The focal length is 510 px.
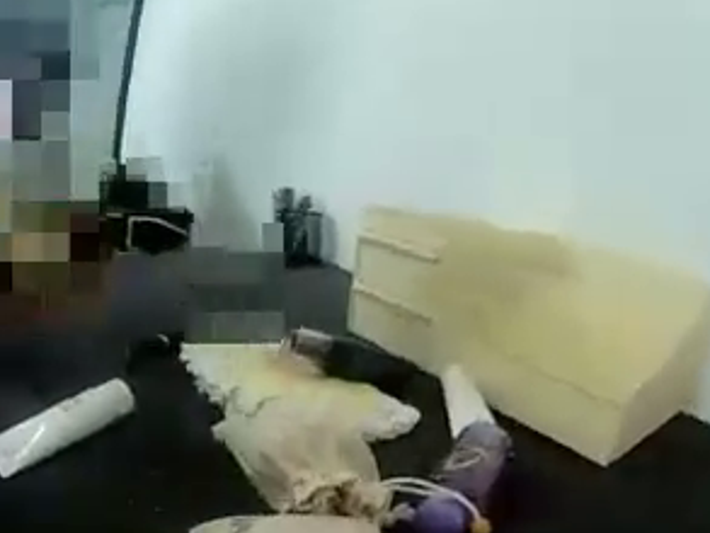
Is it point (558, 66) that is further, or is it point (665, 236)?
point (558, 66)

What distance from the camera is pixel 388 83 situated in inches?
34.38

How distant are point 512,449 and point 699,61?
47.9 cm

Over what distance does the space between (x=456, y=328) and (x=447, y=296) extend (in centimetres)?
3.3

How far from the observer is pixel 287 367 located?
0.42 meters

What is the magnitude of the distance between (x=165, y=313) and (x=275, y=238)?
0.40 meters

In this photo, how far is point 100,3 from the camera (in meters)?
2.24

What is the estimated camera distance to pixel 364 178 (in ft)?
3.04

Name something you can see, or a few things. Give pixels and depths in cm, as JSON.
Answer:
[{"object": "purple bottle", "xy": [464, 473], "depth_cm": 27.4}, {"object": "chest", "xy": [536, 330], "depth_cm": 47.4}]

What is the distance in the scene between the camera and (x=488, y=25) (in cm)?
69.9

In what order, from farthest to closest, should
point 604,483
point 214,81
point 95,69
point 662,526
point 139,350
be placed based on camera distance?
point 95,69 > point 214,81 > point 139,350 > point 604,483 > point 662,526

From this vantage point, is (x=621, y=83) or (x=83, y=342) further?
(x=621, y=83)

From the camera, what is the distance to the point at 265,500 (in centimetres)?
27.3

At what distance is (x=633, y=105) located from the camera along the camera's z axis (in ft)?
1.74

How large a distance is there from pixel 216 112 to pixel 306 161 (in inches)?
21.82

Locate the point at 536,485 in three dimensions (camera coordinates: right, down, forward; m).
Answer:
(0.127, 0.150, 0.317)

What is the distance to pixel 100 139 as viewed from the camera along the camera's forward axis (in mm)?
2418

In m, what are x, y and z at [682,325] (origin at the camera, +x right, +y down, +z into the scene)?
(0.311, 0.048, 0.415)
